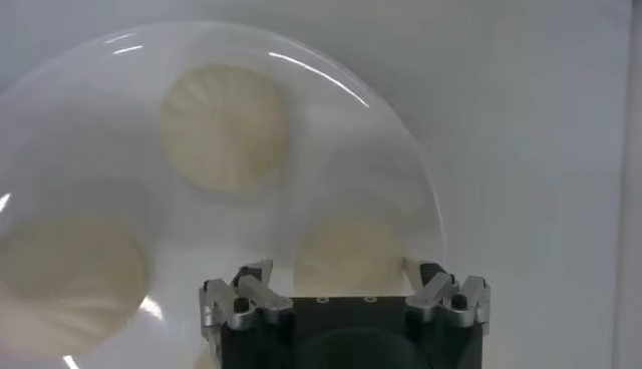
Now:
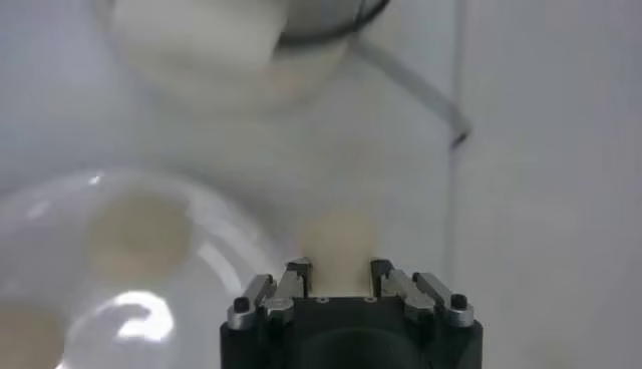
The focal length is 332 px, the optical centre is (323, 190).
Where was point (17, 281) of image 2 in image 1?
[74, 209]
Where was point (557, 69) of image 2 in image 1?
out of view
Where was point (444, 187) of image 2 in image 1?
[601, 88]
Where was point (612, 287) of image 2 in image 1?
out of view
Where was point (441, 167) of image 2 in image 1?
[597, 62]
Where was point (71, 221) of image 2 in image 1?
[129, 132]
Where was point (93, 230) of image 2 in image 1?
[157, 144]
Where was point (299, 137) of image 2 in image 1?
[411, 19]
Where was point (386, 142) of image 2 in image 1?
[525, 27]
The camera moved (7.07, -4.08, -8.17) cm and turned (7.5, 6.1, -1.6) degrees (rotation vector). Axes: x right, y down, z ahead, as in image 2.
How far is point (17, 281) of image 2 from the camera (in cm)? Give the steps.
Same point in image 1: (74, 209)
Lens distortion: small
Without the rotation = (74, 209) rotated by (-7.5, -6.1, 1.6) degrees = (8, 249)
Disparity in y = 249 - 281 = -32 px
Pixels from centre = 249 - 190 = 59 px
Depth = (focal length * move down - pixels from centre * move ahead) / disparity = (332 * (-4.08) - 59 * (-8.17)) / (-32) = (-1354.56 - (-482.03)) / (-32) = -872.53 / (-32) = 27.3 cm
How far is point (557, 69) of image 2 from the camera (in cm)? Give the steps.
Same point in image 1: out of view, so can't triangulate
Depth: about 34.8 cm
